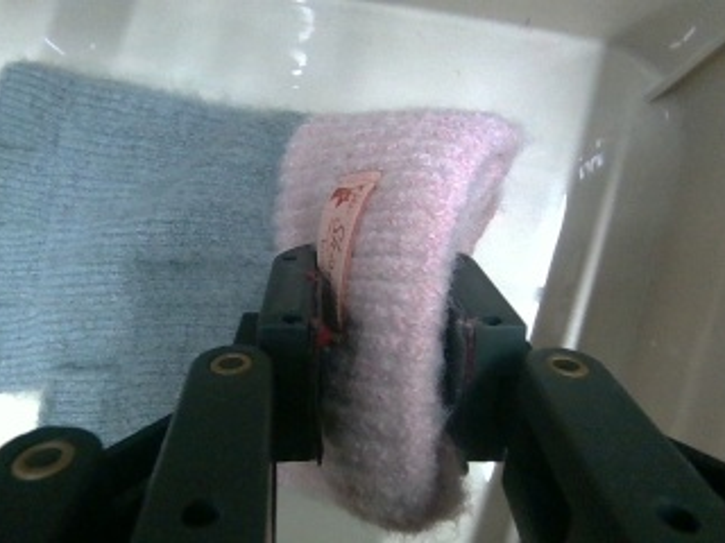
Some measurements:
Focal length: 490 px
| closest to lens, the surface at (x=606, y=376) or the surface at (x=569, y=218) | surface at (x=606, y=376) |
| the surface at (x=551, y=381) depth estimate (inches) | 2.6 |
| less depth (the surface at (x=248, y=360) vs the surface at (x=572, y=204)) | surface at (x=248, y=360) |
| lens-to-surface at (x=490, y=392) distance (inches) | 2.9 |
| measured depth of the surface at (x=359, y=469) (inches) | 3.1 |
